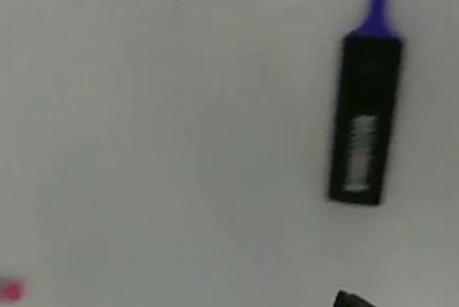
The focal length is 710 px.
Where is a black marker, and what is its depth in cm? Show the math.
Location: (374, 48)
Edges: (337, 90), (397, 97)
Apparent size = √((397 - 337)² + (97 - 90)²) = 60 px
Physical size ≈ 2.5 cm
Depth = focal length × physical size / apparent size = 710 × 2.5 / 60 = 29.6 cm
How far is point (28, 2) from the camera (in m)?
0.372
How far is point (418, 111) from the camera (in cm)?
31.6
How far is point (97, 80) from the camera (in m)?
0.357
